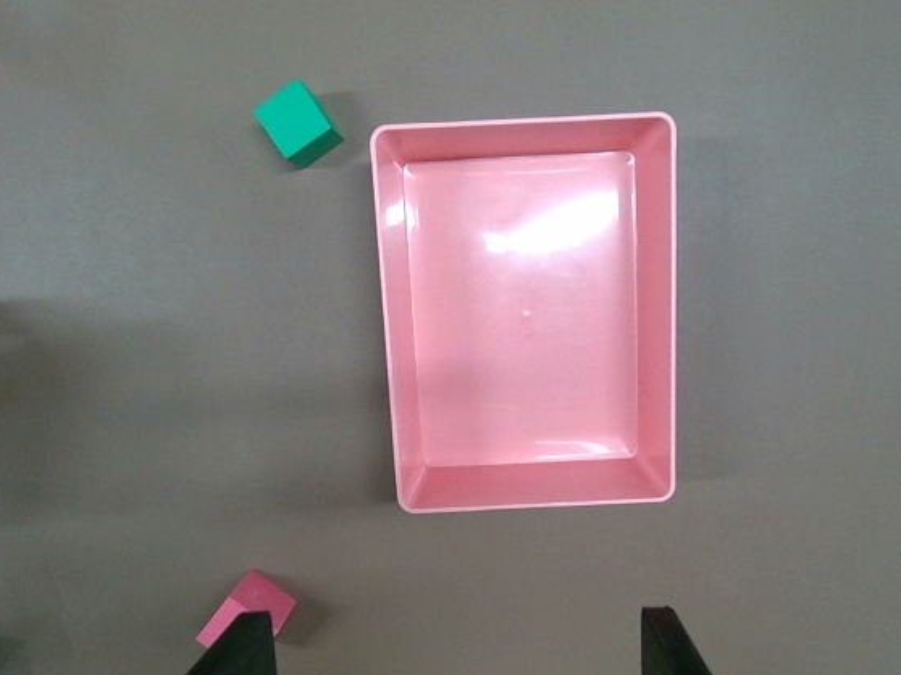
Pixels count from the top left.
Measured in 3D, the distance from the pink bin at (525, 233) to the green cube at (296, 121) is 22.5 centimetres.
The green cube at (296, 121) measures 5.0 centimetres across.
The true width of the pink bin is 24.4 centimetres.
